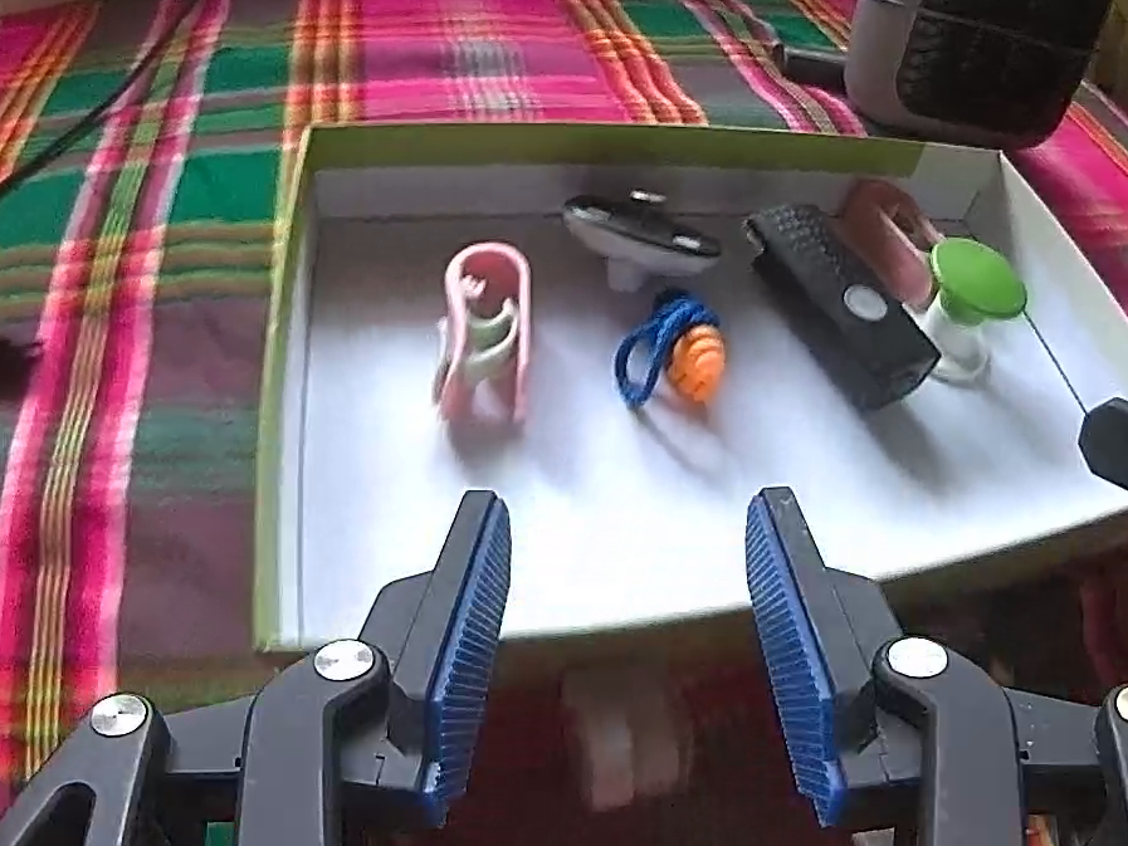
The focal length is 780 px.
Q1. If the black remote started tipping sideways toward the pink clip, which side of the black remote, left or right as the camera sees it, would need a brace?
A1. left

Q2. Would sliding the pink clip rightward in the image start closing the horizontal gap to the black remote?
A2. yes

